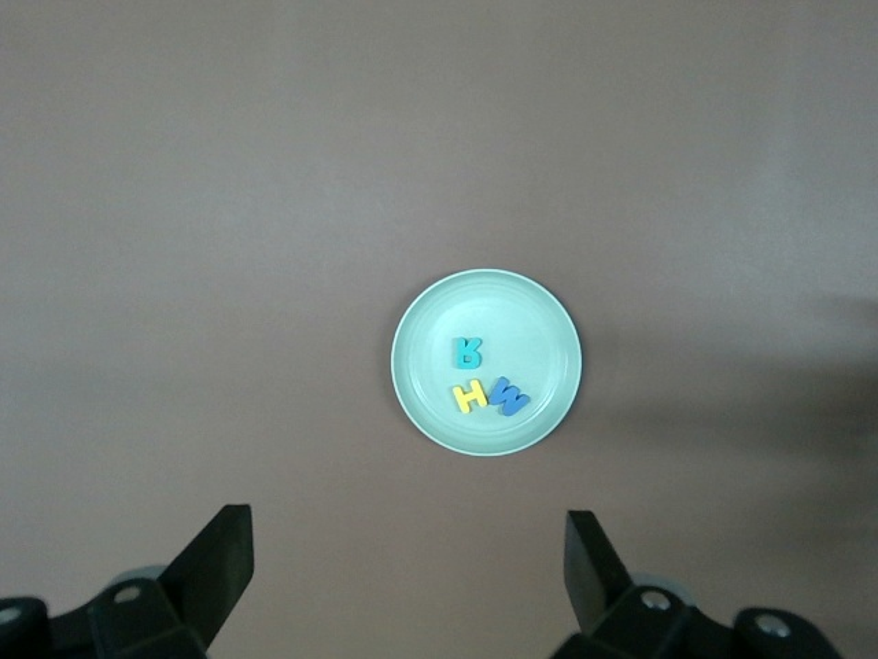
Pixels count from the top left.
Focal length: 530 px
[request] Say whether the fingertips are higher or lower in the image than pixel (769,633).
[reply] In the image, the fingertips appear higher than pixel (769,633).
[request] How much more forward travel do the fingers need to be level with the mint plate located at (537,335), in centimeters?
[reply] About 41.1 cm.
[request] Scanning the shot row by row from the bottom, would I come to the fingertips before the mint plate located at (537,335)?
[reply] Yes.
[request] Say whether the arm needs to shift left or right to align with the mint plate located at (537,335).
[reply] Easy: right.
